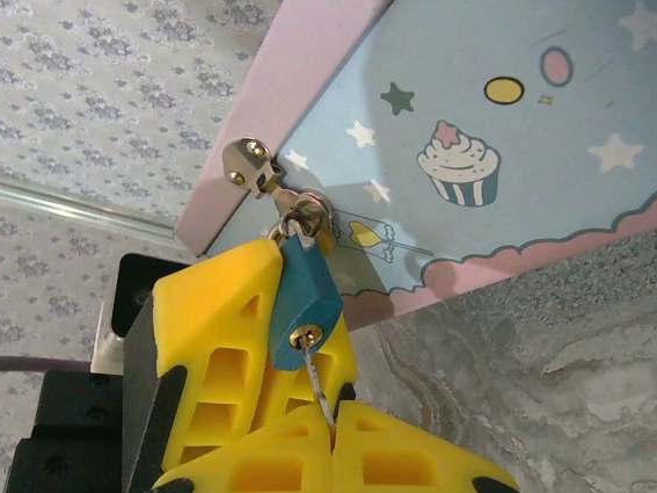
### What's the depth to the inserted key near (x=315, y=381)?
99 mm

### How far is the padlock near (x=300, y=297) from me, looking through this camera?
101 mm

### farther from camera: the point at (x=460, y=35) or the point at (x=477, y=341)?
the point at (x=477, y=341)

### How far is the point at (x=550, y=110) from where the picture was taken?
74 mm

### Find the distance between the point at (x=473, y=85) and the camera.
78 mm

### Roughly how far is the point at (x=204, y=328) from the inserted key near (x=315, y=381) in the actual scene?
27 mm

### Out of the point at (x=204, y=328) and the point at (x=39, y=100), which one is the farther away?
the point at (x=39, y=100)

